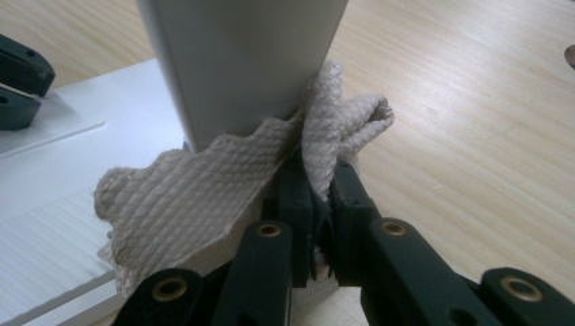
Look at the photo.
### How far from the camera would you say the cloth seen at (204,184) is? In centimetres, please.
8.7 centimetres

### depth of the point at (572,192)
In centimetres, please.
15.1 centimetres

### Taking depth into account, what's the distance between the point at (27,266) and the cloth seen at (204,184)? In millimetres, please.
75 millimetres

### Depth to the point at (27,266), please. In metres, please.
0.103 metres

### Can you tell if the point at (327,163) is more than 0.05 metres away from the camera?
yes

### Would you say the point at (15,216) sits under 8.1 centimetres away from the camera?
no

